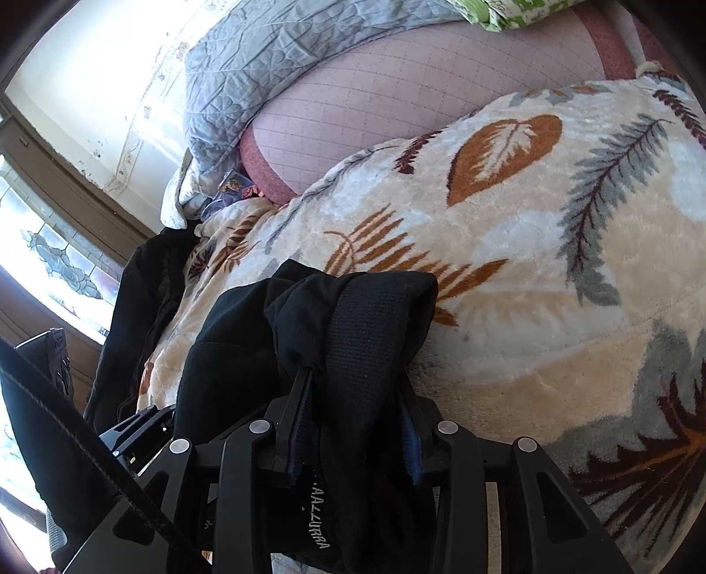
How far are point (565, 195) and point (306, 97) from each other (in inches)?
15.97

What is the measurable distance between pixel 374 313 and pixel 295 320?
42 mm

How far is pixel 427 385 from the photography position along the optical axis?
14.1cm

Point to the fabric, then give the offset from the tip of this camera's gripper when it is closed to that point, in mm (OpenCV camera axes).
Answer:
[316,512], offset (-16, 61, -29)

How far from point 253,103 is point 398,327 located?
1.641ft

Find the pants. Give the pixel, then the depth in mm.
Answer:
(366,326), 104 mm

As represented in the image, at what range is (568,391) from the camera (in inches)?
3.61

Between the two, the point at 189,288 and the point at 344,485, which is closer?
the point at 344,485

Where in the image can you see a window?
(53, 247)

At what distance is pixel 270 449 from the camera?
7.3 centimetres

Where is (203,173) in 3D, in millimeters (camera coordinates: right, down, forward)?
(-329, -297, 502)

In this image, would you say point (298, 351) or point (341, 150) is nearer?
point (298, 351)

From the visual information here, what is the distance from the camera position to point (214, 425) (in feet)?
0.436

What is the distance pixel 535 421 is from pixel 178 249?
825 millimetres

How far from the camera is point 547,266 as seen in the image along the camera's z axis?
0.415 feet

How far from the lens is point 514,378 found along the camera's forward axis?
11.3 cm

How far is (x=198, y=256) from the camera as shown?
0.563m

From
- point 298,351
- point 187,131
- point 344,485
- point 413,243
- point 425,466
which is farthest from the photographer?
point 187,131

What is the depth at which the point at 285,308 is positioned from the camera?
0.447 feet

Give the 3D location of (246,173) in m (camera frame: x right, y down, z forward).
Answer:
(-0.226, -0.289, 0.521)
